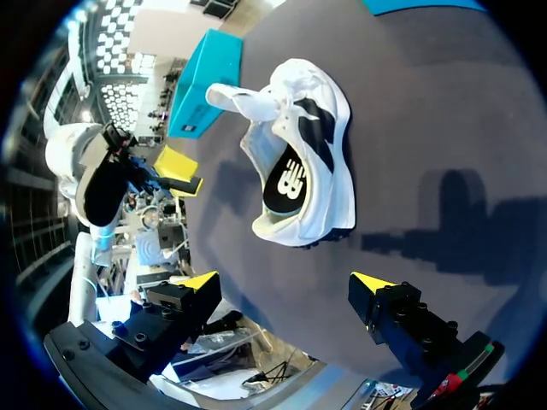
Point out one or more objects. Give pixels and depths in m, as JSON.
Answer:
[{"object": "insole", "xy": [291, 181], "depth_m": 0.202}, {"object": "shoe", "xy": [329, 162], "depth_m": 0.189}]

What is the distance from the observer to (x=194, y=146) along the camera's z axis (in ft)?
2.34

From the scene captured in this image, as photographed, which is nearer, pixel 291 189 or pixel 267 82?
pixel 291 189

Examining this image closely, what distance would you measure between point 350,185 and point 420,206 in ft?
0.30

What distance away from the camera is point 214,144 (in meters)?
0.54

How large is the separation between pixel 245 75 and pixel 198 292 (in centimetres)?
53.3

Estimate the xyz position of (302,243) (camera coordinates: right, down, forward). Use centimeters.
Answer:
(1.7, 3.5, 18.5)

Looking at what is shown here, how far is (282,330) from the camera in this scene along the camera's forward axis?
34.9 cm

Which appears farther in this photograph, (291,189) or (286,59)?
(286,59)

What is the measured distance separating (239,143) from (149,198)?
134.70 inches

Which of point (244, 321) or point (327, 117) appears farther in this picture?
point (244, 321)

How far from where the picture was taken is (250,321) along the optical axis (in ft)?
6.67

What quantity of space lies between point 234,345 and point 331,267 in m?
2.31

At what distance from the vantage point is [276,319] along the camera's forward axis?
14.24 inches

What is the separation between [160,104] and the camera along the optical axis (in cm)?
554.0

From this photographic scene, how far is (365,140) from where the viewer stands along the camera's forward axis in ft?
0.68

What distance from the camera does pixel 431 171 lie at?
0.15m

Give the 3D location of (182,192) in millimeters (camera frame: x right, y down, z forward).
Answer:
(-119, -20, 182)
